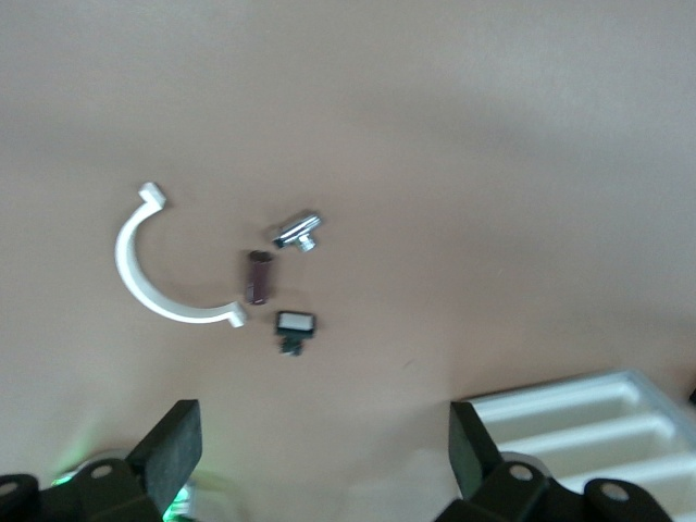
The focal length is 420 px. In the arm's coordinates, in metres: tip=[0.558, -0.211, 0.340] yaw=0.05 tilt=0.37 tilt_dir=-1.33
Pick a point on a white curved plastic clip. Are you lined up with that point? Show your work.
White curved plastic clip: at (132, 274)
Where the gripper would land: (317, 187)
Offset right in the picture ≈ -0.222 m
Offset up in the picture ≈ -0.091 m
Picture right, in the arm's axes = (cos(yaw), sin(yaw)) = (cos(0.05), sin(0.05)) = (0.999, 0.050)
Picture up, in the arm's axes = (-sin(yaw), cos(yaw)) = (-0.050, 0.999)
Move = offset right × picture right + offset up × picture up = -0.222 × (0.999, 0.050) + (-0.091) × (-0.050, 0.999) = (-0.217, -0.102) m
Goal = tip + move = (0.558, -0.211) + (-0.217, -0.102) = (0.341, -0.313) m
Distance to move = √((-0.217)² + (-0.102)²) = 0.240 m
Lined up (within 0.02 m)? 0.240 ≥ 0.02, so no
